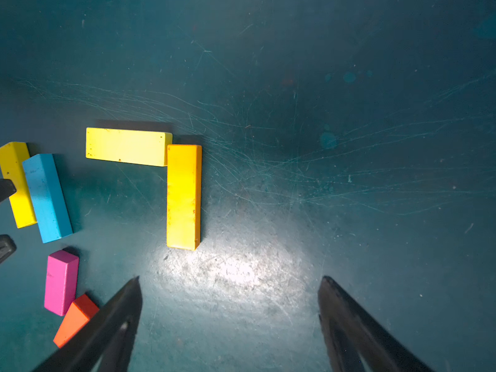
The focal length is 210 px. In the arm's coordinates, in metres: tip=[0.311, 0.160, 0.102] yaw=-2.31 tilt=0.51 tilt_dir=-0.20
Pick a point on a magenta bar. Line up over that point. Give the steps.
Magenta bar: at (62, 262)
Spot straight below the gripper: (253, 237)
Offset right in the image ≈ -0.207 m
Offset up in the image ≈ -0.041 m
Image right, in the arm's axes = (cos(yaw), sin(yaw)) = (cos(-2.31), sin(-2.31)) = (-0.674, -0.739)
Image up, in the arm's axes = (-sin(yaw), cos(yaw)) = (0.739, -0.674)
Move = offset right × image right + offset up × image up = -0.207 × (-0.674, -0.739) + (-0.041) × (0.739, -0.674) = (0.109, 0.181) m
New position = tip + move = (0.311, 0.160) + (0.109, 0.181) = (0.420, 0.341) m
Length of the move = √(0.109² + 0.181²) = 0.211 m
Lined up to begin with (within 0.02 m)? 0.211 ≥ 0.02, so no
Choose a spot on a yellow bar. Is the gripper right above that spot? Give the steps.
Yellow bar: at (114, 145)
Spot straight below the gripper: (253, 237)
Offset right in the image ≈ -0.133 m
Offset up in the image ≈ 0.076 m
Image right, in the arm's axes = (cos(yaw), sin(yaw)) = (cos(-2.31), sin(-2.31)) = (-0.674, -0.739)
Image up, in the arm's axes = (-sin(yaw), cos(yaw)) = (0.739, -0.674)
Move = offset right × image right + offset up × image up = -0.133 × (-0.674, -0.739) + 0.076 × (0.739, -0.674) = (0.146, 0.047) m
New position = tip + move = (0.311, 0.160) + (0.146, 0.047) = (0.457, 0.207) m
Length of the move = √(0.146² + 0.047²) = 0.153 m
Lined up (within 0.02 m)? 0.153 ≥ 0.02, so no
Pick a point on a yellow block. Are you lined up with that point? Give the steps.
Yellow block: at (184, 155)
Spot straight below the gripper: (253, 237)
Offset right in the image ≈ -0.059 m
Offset up in the image ≈ 0.066 m
Image right, in the arm's axes = (cos(yaw), sin(yaw)) = (cos(-2.31), sin(-2.31)) = (-0.674, -0.739)
Image up, in the arm's axes = (-sin(yaw), cos(yaw)) = (0.739, -0.674)
Move = offset right × image right + offset up × image up = -0.059 × (-0.674, -0.739) + 0.066 × (0.739, -0.674) = (0.089, -0.001) m
New position = tip + move = (0.311, 0.160) + (0.089, -0.001) = (0.400, 0.159) m
Length of the move = √(0.089² + (-0.001)²) = 0.089 m
Lined up (within 0.02 m)? 0.089 ≥ 0.02, so no
